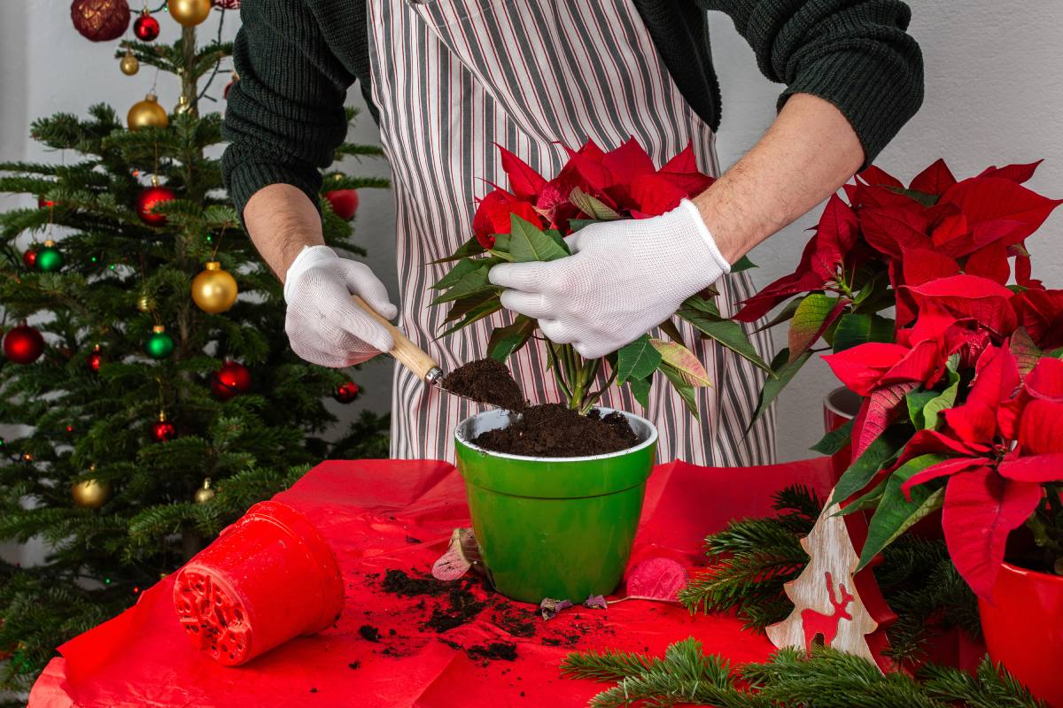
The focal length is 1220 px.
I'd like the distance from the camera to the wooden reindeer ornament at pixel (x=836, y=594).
31.6 inches.
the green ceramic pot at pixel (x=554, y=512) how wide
6.0 inches.
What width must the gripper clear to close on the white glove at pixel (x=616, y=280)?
3.8 inches.
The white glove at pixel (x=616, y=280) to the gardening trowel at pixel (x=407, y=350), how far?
8.7 inches.
